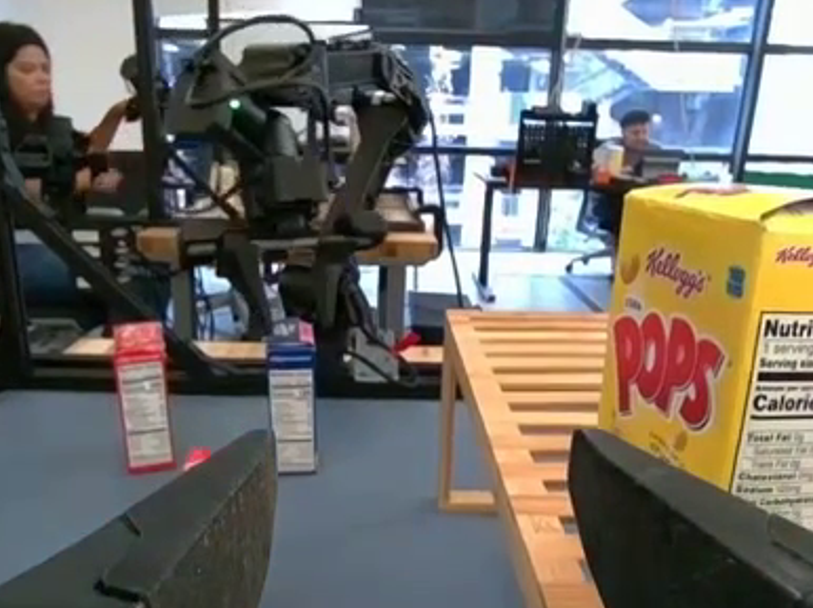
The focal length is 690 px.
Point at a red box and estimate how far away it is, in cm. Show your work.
Location: (137, 339)
Endpoints: (136, 322), (150, 469)
Span in the image = √((150 − 136)² + (469 − 322)²) = 148 px
Real span ≈ 13.1 cm
Depth = focal length × real span / span in the image = 690 × 13.1 / 148 = 61.1 cm
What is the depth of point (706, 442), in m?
0.169
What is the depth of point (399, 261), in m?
1.827
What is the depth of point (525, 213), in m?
4.464
